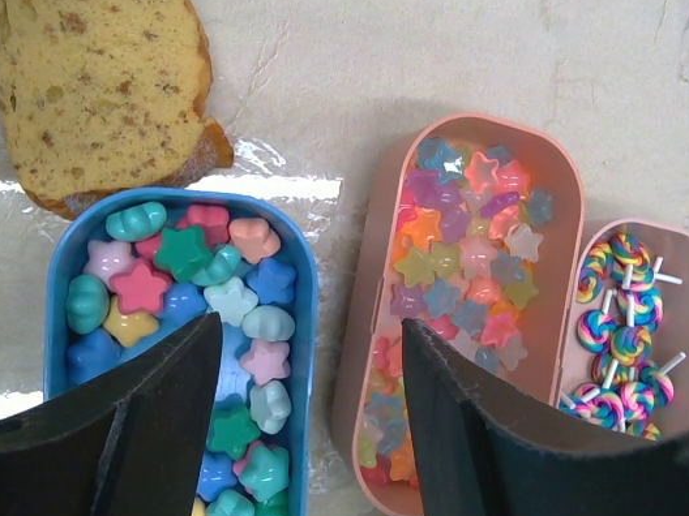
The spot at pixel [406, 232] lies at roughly twenty-six centimetres from the camera.
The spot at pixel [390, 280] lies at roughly twenty-six centimetres from the camera.
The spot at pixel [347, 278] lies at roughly twenty-six centimetres from the camera.
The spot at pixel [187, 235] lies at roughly twenty-one centimetres from the camera.
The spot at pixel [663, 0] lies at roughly thirty-two centimetres from the camera.
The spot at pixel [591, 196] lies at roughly thirty-one centimetres from the camera.
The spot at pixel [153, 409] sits nine centimetres from the camera.
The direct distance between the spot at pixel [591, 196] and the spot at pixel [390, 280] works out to fourteen centimetres.
